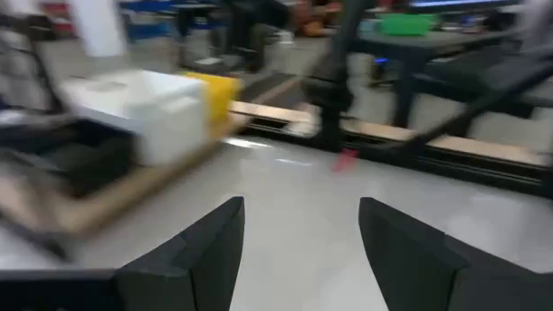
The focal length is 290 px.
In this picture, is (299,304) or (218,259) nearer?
(218,259)

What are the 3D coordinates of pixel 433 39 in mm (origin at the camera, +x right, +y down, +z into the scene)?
(504, -375, 942)

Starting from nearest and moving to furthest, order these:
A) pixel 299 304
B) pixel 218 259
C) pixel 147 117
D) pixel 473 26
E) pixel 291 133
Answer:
1. pixel 218 259
2. pixel 299 304
3. pixel 147 117
4. pixel 291 133
5. pixel 473 26

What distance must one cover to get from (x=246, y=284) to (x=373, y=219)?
0.271 metres

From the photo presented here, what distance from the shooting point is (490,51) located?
3.295 ft

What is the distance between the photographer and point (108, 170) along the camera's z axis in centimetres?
40.9

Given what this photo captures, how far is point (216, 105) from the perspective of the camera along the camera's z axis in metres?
0.592

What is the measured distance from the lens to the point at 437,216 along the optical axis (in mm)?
419

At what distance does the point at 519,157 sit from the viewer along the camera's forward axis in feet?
1.692

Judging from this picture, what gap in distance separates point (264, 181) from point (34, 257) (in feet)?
1.064

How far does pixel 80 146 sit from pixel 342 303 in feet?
1.453

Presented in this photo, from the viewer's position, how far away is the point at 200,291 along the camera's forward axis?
0.061 metres

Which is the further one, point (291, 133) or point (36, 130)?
point (291, 133)

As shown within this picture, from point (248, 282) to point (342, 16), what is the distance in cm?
44.1

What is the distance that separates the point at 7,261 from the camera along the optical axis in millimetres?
344

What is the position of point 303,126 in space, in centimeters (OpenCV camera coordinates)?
(6.0, -6.5, 65.1)

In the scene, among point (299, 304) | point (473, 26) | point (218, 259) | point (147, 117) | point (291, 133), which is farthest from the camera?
point (473, 26)

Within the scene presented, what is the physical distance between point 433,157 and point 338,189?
0.194 m

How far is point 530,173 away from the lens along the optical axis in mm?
469

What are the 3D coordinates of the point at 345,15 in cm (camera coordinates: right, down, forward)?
(11.6, -23.6, 49.6)

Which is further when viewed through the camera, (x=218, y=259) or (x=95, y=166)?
(x=95, y=166)

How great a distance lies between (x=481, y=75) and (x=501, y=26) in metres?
0.584

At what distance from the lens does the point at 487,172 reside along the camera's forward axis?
18.77 inches
